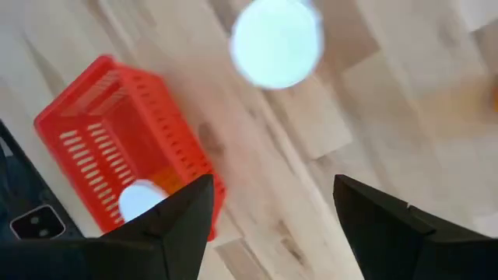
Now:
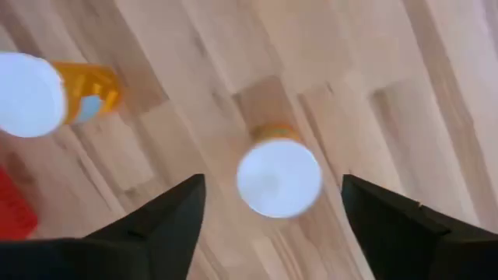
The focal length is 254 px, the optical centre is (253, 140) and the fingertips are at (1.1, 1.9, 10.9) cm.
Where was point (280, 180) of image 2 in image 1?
out of view
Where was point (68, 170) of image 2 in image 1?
[256, 140]
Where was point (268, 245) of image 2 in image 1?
out of view
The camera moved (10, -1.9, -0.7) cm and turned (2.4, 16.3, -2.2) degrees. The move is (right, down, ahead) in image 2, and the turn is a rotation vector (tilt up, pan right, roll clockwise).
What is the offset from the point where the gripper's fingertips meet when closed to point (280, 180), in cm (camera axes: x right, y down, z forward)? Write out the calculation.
In image 1: out of view, so can't triangulate
Estimated depth: about 13.5 cm
Right of the camera = (x - centre x) * depth / focal length = (280 - 253) * 13.5 / 254 = 1.4 cm
Down from the camera = (y - centre y) * depth / focal length = (180 - 140) * 13.5 / 254 = 2.1 cm
From the fingertips = (right, down, depth) - fingertips = (1.4, 2.1, 13.5) - (1.1, 1.9, 10.9) = (0.3, 0.2, 2.6) cm
If I closed now, would that point be between the fingertips? no
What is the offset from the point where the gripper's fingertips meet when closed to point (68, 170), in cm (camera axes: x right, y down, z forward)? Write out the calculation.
In image 1: (256, 140)
Lens distortion: small
With the camera's turn undone = (256, 140) rotated by (-2.4, -16.3, 2.2) degrees = (182, 150)
Parallax in x = 182 - 68 = 114 px
Pixels from centre = 182 - 253 = -71 px
Depth = (focal length * move right - pixels from centre * move ahead) / parallax = (254 * 10 - (-71) * (-0.7)) / 114 = (2540 - 49.7) / 114 = 2490.3 / 114 = 21.8 cm
Right of the camera: about -16.1 cm
Down from the camera: about 2.6 cm
From the fingertips = (right, down, depth) - fingertips = (-16.1, 2.6, 21.8) - (1.1, 1.9, 10.9) = (-17.2, 0.7, 10.9) cm
If I closed now, would that point be between the fingertips? no
